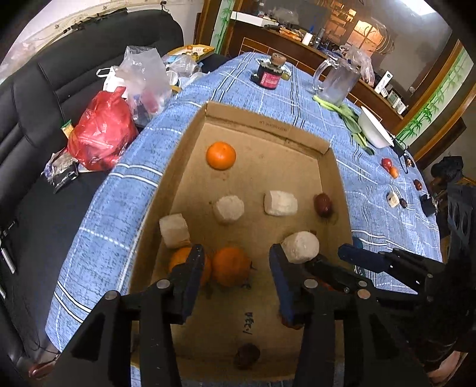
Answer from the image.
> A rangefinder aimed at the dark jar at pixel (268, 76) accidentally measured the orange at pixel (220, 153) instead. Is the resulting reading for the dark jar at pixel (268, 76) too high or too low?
Too low
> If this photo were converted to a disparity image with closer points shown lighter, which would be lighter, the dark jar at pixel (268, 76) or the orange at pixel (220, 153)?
The orange
